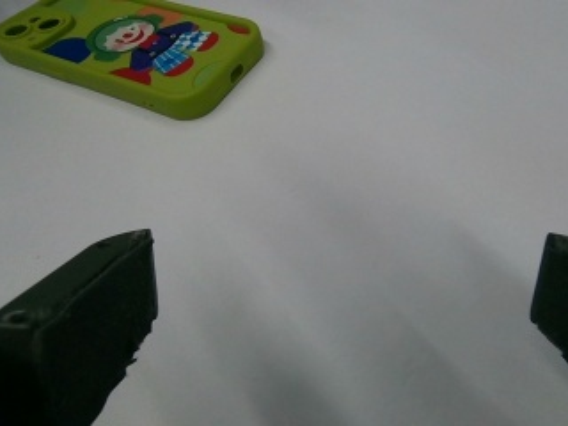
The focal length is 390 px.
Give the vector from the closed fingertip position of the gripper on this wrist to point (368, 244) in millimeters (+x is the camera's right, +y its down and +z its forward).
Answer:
(17, 5, 33)

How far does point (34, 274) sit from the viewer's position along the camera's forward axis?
0.504 feet

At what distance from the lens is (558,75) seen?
18.7 cm

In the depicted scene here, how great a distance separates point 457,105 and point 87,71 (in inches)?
7.46

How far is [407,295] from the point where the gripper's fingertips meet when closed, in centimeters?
4.1

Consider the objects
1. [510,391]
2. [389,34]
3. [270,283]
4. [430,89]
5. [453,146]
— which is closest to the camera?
[510,391]

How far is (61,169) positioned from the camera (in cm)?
18.5

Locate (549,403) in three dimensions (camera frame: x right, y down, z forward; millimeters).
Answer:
(77, 56, 108)

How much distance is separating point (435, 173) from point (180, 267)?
0.111 m

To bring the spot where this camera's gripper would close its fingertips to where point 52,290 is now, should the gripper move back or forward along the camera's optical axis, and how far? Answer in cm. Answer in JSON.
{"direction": "back", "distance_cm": 4.6}

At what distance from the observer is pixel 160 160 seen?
181 millimetres

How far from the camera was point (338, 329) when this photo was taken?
128mm

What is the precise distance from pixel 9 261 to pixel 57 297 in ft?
0.395

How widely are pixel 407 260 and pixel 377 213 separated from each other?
0.074 feet

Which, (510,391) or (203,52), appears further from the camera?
(203,52)

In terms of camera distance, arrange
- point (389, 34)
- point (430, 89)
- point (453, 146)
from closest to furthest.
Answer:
1. point (453, 146)
2. point (430, 89)
3. point (389, 34)

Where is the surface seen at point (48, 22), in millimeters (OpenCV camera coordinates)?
(-141, -115, 238)

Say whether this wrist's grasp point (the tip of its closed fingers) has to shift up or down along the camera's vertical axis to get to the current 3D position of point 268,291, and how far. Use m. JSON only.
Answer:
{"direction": "down", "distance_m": 0.022}

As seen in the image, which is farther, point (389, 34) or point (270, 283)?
point (389, 34)

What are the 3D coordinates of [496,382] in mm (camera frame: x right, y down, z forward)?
(64, 51, 113)

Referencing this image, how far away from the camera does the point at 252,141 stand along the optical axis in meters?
0.183

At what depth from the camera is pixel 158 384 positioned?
0.125m

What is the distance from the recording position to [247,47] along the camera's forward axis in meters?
0.207

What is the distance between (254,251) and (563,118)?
0.503 feet

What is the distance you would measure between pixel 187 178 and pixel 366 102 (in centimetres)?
9.4

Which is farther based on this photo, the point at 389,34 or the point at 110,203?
the point at 389,34

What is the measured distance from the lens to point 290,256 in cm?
14.5
